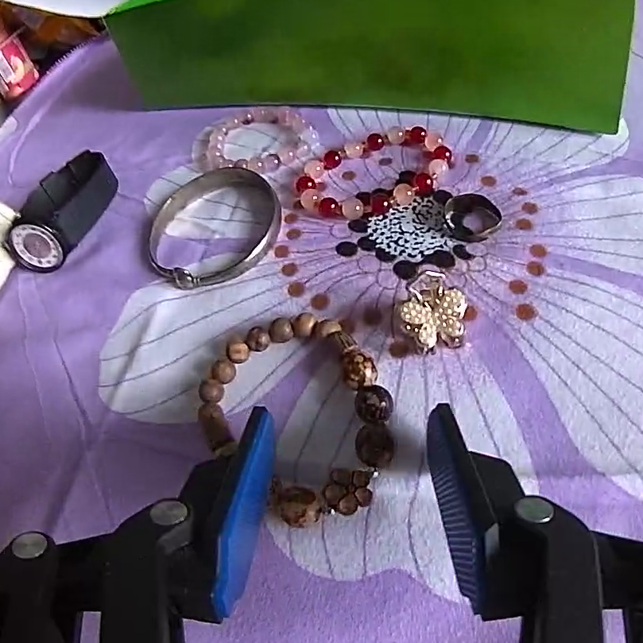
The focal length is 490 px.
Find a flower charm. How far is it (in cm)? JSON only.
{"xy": [433, 311], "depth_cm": 14.1}
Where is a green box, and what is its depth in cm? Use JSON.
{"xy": [495, 9], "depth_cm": 16.4}
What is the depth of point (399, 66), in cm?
20.4
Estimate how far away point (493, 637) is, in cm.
9.5
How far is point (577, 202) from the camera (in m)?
0.172
